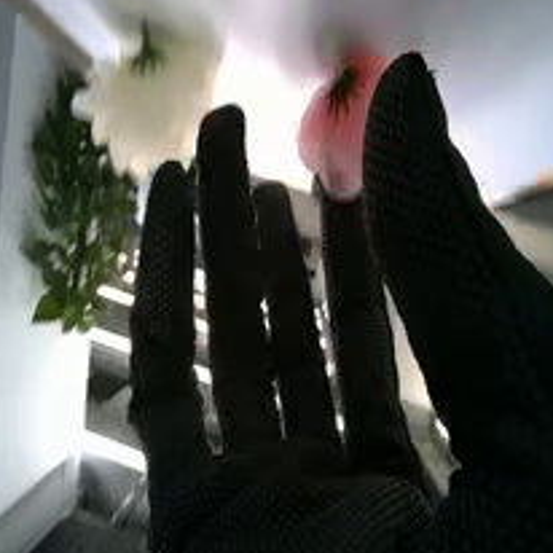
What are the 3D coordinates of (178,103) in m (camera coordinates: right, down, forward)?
(-0.050, -0.050, 0.155)

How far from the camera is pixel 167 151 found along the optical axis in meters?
0.157

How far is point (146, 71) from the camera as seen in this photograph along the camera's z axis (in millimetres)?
155

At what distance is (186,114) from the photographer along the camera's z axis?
15.6 cm

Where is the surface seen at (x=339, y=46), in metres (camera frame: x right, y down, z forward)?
(0.029, -0.059, 0.138)

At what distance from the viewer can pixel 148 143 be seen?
155mm

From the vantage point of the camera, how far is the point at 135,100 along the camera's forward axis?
0.153 meters

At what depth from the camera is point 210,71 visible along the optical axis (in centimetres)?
16.4

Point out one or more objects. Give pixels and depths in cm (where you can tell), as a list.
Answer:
- white flower [154,95]: 15.4 cm
- pink flower [339,122]

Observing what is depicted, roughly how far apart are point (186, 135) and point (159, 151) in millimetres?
14

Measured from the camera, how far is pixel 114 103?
154 millimetres

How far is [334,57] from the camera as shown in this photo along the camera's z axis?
0.145 m
